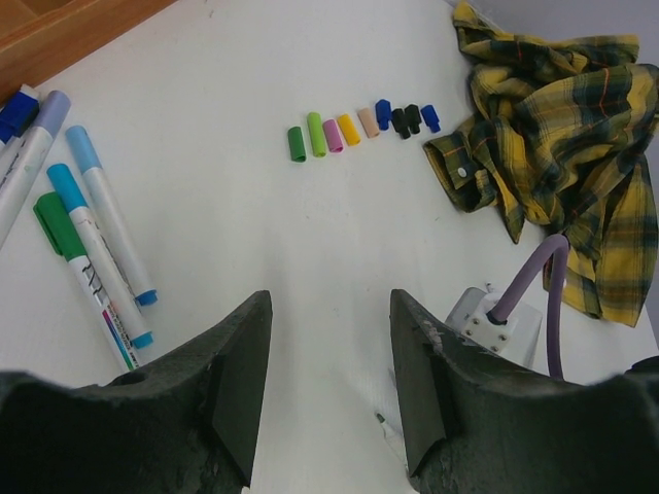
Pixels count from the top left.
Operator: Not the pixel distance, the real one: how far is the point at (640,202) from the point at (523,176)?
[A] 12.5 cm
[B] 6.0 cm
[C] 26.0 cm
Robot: C
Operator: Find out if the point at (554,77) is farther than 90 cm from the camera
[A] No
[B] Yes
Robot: A
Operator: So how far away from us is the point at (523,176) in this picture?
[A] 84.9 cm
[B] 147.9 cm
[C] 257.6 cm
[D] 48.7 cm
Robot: D
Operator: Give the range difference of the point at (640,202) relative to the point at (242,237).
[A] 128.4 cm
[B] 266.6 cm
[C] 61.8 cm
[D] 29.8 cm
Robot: D
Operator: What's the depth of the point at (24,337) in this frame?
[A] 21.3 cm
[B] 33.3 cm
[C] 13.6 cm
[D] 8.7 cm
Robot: A
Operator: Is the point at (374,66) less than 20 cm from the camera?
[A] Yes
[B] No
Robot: B
